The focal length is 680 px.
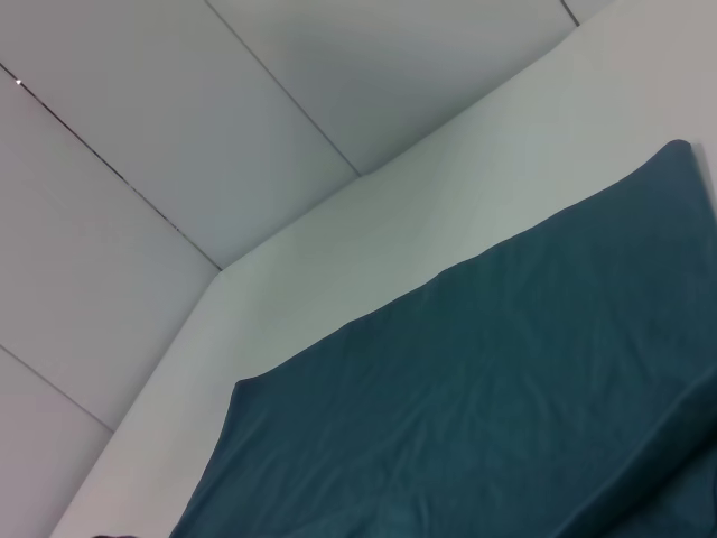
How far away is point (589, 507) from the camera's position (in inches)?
13.16

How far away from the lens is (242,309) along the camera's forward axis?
3.351 feet

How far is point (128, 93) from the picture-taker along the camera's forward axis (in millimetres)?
1094

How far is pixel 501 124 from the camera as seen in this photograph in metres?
0.810

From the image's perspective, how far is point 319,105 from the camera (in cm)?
101.2

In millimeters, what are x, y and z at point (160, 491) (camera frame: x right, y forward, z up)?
(-223, 747, -239)

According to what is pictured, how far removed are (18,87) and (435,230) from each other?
810 mm

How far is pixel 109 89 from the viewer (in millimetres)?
1099

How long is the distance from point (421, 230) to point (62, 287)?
2.093 ft

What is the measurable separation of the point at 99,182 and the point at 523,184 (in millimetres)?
821

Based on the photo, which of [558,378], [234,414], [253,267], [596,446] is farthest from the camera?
[253,267]

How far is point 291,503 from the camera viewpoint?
536 mm

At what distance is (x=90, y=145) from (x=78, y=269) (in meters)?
0.231

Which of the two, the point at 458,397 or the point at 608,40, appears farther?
the point at 608,40

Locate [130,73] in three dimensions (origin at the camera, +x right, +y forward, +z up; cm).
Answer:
(-36.5, 106.7, 31.0)

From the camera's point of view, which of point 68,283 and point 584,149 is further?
point 68,283

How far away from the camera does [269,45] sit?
3.183 feet

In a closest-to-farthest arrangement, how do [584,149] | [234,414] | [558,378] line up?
1. [558,378]
2. [584,149]
3. [234,414]

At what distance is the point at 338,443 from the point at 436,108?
1.860 ft

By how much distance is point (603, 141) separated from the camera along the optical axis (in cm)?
60.6

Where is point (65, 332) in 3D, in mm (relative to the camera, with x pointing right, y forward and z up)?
(-463, 1060, -93)

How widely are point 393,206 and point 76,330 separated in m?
0.558

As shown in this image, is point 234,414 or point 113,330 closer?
point 234,414
